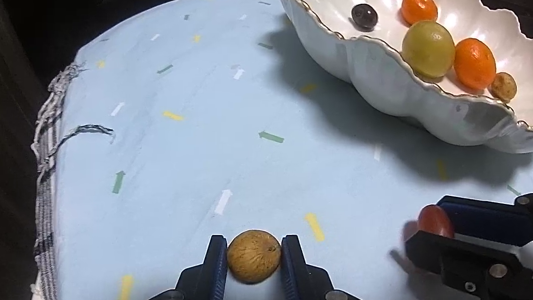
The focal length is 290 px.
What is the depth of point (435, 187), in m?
0.148
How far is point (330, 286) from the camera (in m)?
0.086
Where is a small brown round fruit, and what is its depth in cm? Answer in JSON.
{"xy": [253, 255], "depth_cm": 10.9}
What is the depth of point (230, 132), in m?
0.176
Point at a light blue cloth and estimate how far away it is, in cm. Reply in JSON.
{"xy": [172, 151], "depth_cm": 16.7}
